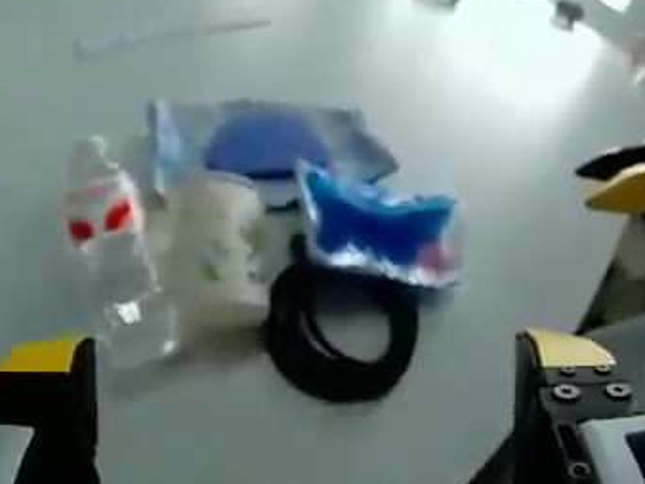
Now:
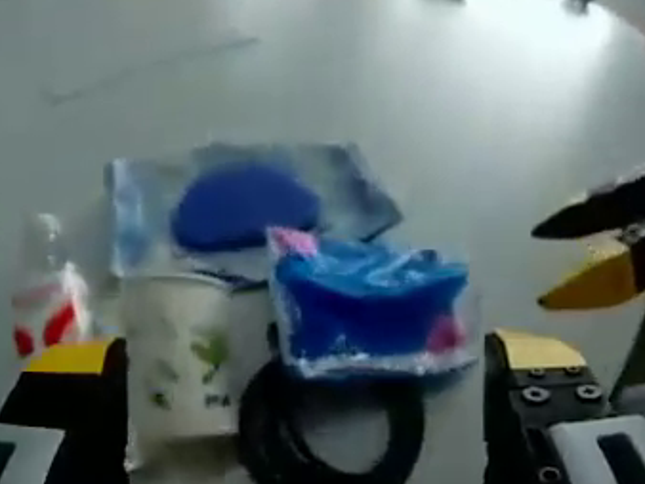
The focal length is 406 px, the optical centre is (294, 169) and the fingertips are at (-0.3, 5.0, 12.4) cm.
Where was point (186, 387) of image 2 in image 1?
[233, 262]
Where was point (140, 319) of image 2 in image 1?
[196, 202]
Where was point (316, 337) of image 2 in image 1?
[336, 239]
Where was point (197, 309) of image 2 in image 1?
[243, 199]
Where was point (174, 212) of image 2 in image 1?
[206, 150]
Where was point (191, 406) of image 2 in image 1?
[238, 279]
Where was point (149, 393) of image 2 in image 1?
[202, 266]
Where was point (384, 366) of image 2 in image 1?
[386, 272]
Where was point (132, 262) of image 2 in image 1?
[173, 182]
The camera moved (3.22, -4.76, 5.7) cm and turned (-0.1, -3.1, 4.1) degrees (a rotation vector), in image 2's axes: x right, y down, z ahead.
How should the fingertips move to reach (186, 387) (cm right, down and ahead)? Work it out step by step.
Same point in image 1: (233, 262)
Lens distortion: too large to triangulate
Estimated depth: about 16.3 cm
Right of the camera: about -5.0 cm
Down from the camera: about 10.1 cm
From the fingertips = (right, down, depth) - fingertips = (-5.0, 10.1, 16.3) - (-0.3, 5.0, 12.4) = (-4.7, 5.1, 3.9) cm
If I closed now, would that point be between the fingertips? no
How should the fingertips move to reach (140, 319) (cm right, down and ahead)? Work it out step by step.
Same point in image 1: (196, 202)
Lens distortion: too large to triangulate
Estimated depth: about 17.8 cm
Right of the camera: about -7.5 cm
Down from the camera: about 7.3 cm
From the fingertips = (right, down, depth) - fingertips = (-7.5, 7.3, 17.8) - (-0.3, 5.0, 12.4) = (-7.2, 2.3, 5.4) cm
If I closed now, would that point be between the fingertips? no
